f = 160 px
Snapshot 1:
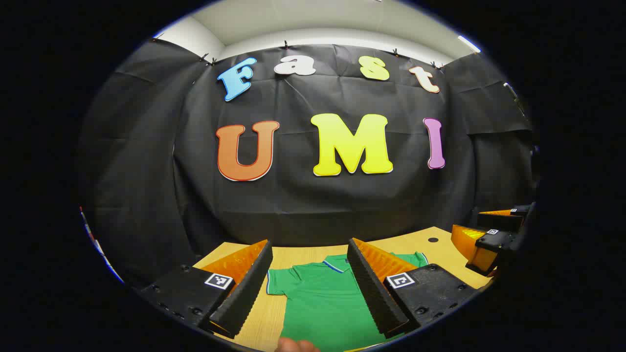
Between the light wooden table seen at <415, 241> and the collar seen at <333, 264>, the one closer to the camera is the collar.
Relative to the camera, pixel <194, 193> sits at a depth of 59cm.
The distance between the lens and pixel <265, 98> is 65cm.
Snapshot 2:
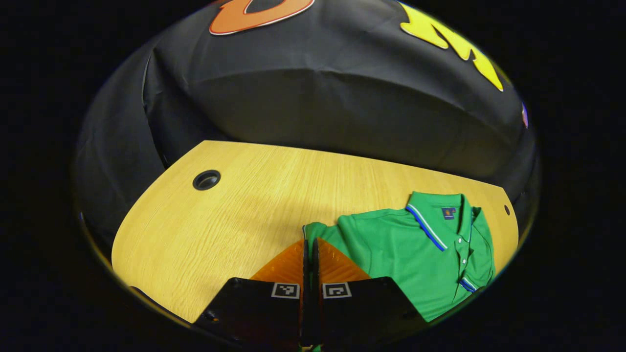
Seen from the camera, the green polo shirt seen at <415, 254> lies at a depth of 14cm.
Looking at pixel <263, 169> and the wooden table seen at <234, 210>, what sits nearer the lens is the wooden table seen at <234, 210>.
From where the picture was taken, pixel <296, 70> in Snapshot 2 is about 20cm away.
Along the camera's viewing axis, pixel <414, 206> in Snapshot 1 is 62cm out.
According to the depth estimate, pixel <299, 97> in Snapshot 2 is 23cm from the camera.
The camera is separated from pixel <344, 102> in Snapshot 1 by 65cm.
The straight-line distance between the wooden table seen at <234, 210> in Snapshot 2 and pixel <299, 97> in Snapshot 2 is 22cm.
